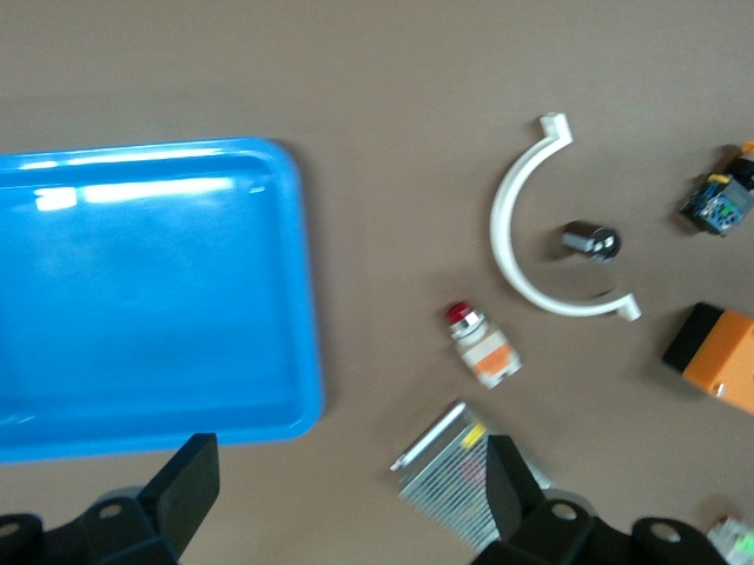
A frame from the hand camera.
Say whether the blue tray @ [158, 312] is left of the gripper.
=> yes
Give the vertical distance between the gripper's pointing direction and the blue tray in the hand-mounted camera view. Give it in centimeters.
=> Estimate: 1.8 cm up.
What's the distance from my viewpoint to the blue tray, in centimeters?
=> It's roughly 41.1 cm from the lens.
